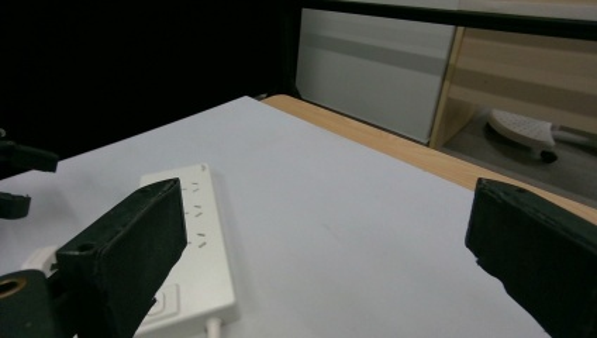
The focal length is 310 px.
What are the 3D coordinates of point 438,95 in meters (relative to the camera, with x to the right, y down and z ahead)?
(0.646, -0.338, 1.402)

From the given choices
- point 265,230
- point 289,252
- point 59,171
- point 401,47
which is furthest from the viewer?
point 401,47

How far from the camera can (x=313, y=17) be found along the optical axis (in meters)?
1.64

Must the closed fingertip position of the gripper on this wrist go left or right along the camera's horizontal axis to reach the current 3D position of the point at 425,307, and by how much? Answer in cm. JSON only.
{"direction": "right", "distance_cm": 10.0}

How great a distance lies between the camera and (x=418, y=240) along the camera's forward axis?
32.1 cm

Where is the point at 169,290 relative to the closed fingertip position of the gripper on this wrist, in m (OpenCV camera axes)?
(-0.114, 0.093, 0.137)

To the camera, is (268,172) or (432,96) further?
(432,96)

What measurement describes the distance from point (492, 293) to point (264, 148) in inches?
13.43

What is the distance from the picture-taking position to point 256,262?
0.991 feet

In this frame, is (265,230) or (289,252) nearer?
(289,252)

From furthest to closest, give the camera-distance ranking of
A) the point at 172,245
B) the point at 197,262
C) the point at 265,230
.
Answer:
the point at 265,230
the point at 197,262
the point at 172,245

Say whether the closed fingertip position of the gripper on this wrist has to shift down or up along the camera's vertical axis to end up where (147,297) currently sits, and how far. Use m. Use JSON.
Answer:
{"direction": "down", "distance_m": 0.024}

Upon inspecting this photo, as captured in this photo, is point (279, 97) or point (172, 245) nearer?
point (172, 245)

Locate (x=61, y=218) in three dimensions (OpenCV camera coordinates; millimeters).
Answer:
(-280, 60, 360)

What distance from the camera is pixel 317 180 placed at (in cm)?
41.0

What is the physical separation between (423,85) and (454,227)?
1.25 m

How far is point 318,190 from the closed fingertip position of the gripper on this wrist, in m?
0.28

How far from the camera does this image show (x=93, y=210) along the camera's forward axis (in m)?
0.37

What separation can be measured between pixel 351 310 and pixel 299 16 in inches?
56.66

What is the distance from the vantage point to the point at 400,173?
420mm

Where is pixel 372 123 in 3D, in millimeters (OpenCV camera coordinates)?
(409, -250, 1682)

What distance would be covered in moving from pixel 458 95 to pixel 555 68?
1.109ft

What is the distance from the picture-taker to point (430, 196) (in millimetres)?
378

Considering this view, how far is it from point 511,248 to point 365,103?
1.65m

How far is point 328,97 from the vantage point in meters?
1.79

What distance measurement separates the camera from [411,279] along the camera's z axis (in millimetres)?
282

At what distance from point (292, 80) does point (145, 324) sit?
4.958 ft
